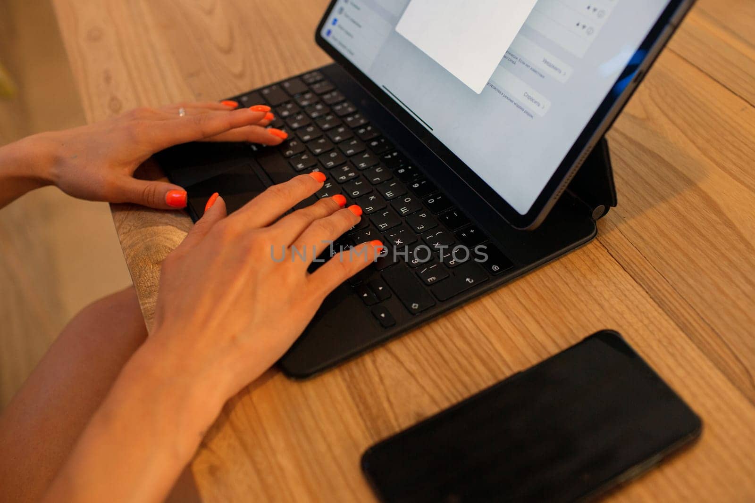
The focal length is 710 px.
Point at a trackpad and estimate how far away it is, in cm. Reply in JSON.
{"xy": [227, 188], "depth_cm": 48.6}
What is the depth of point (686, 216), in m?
0.467
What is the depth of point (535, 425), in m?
0.364
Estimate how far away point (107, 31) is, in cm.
63.1
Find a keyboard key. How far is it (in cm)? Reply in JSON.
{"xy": [460, 281], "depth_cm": 42.2}
